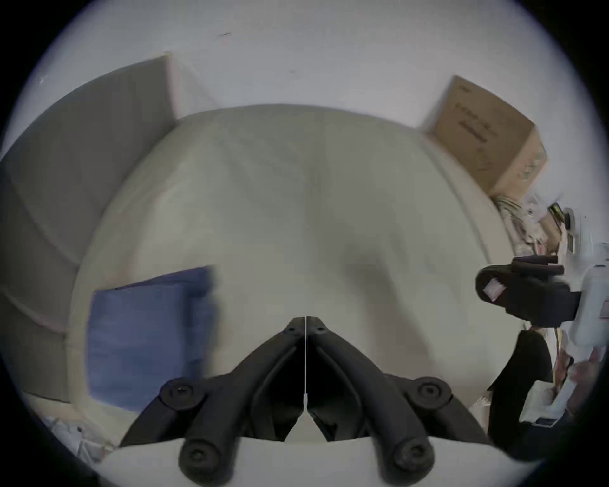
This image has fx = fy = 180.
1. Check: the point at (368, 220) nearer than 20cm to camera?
No
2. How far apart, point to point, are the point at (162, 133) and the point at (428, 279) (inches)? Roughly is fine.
About 38in
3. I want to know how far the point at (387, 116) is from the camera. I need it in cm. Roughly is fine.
About 79cm
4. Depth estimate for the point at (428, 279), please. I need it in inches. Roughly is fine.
About 11in
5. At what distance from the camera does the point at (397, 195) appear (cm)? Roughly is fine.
About 40cm
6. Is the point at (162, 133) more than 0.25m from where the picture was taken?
Yes
